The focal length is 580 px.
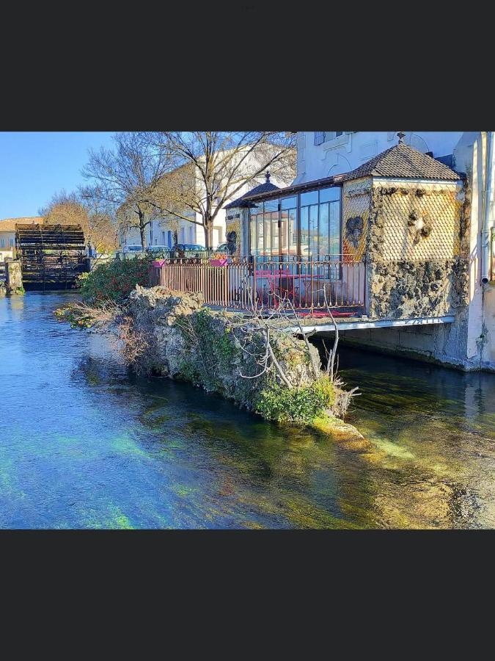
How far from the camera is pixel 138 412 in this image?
11383 mm

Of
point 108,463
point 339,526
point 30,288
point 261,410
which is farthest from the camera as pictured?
point 30,288

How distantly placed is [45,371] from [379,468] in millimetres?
9419

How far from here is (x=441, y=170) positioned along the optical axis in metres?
13.4

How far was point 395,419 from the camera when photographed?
11000 millimetres

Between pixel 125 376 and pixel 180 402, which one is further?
pixel 125 376

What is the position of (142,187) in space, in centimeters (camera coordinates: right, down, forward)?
(-506, -688, 2795)

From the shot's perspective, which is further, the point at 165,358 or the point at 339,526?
the point at 165,358

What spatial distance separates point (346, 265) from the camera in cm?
1402

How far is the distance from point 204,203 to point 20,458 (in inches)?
956

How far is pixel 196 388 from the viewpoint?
13.1 m

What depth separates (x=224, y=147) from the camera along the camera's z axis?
26766 millimetres

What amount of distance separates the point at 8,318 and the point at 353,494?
20.8 meters

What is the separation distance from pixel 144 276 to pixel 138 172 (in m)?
9.26

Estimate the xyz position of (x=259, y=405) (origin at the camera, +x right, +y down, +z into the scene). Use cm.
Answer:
(22, 138, 1073)

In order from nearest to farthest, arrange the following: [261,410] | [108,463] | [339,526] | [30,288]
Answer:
[339,526] → [108,463] → [261,410] → [30,288]

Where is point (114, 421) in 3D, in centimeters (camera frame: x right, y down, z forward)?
(-247, 169, 1080)

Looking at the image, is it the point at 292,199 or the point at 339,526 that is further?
the point at 292,199

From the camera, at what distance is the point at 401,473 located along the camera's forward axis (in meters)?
8.36

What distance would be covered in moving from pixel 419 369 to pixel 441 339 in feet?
3.04

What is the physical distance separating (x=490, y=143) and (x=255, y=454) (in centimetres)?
918

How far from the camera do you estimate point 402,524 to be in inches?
268

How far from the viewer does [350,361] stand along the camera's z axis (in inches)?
635
